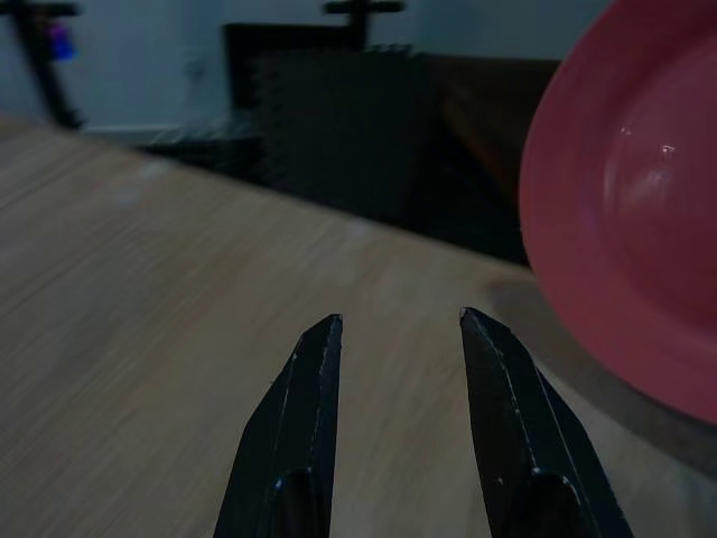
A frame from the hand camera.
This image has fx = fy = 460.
Pixel x=91, y=397 to pixel x=697, y=445, how far? -> In the real scene, pixel x=91, y=397 and pixel x=697, y=445 are separated by 330mm, point to point.
What's the additional depth of pixel x=697, y=445 compared with pixel x=296, y=400? -> Compared with pixel x=296, y=400, pixel x=697, y=445 is farther from the lens by 168mm.
What's the camera depth reading for pixel x=573, y=448? -> The depth of pixel x=573, y=448 is 69mm.
